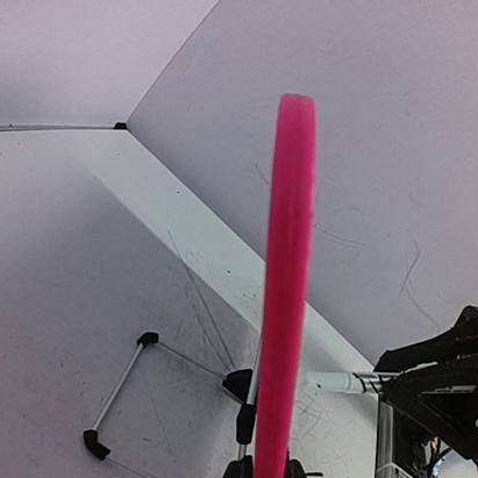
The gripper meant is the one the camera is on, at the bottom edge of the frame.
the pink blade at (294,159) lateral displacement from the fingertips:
right by 4 millimeters
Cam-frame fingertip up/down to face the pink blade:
up
